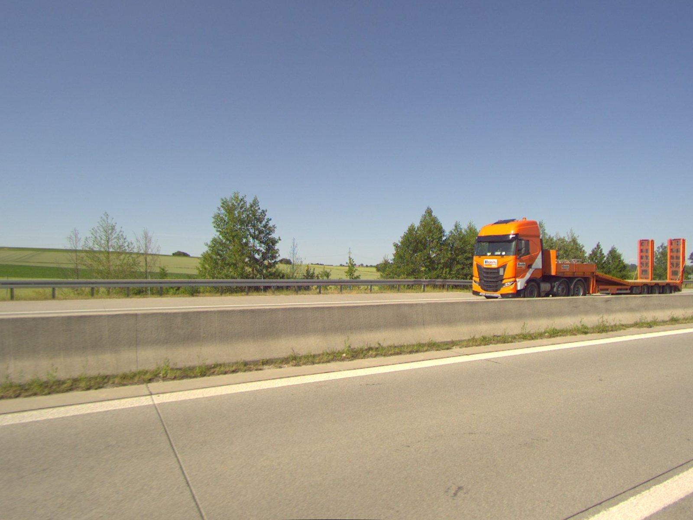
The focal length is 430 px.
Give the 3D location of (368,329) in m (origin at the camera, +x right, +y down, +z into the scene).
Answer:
(0.39, 1.17, 7.51)

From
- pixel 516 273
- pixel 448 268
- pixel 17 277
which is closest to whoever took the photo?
pixel 17 277

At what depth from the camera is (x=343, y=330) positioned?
7.24 metres

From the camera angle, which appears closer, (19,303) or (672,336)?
(672,336)

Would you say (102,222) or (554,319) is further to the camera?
(102,222)

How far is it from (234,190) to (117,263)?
7.46m

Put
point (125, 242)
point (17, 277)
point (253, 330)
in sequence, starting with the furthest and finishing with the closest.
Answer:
point (125, 242) > point (17, 277) > point (253, 330)

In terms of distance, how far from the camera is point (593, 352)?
7.58m

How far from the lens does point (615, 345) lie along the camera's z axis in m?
8.31

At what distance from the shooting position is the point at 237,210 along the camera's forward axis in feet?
83.3

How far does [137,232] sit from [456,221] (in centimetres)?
2315

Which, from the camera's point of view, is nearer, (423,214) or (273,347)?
(273,347)

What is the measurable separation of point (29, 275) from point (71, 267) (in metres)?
5.15

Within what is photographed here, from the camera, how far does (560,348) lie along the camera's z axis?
7.89m

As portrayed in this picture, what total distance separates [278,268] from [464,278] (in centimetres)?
1244

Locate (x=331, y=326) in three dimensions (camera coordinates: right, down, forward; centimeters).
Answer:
(-25, 108, 713)

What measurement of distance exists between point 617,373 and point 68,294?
18618 mm

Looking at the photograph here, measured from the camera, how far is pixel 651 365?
667 cm

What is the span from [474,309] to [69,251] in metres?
21.1

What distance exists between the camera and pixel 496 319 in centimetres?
928

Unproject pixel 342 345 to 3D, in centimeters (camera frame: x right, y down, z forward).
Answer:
(-6, 134, 695)

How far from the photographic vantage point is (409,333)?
7.87 meters

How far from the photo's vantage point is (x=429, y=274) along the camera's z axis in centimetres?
3079
